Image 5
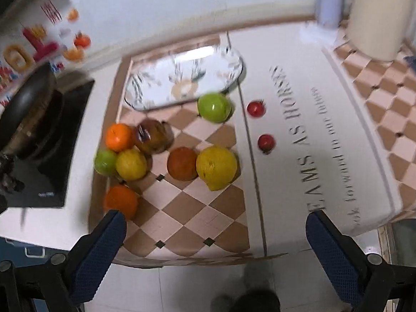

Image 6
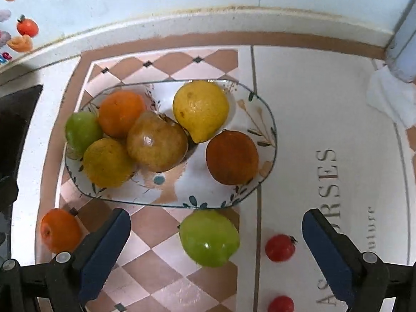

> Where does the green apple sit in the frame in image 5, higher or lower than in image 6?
Higher
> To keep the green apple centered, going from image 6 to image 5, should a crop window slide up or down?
Up
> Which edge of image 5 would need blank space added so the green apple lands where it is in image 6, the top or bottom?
Top
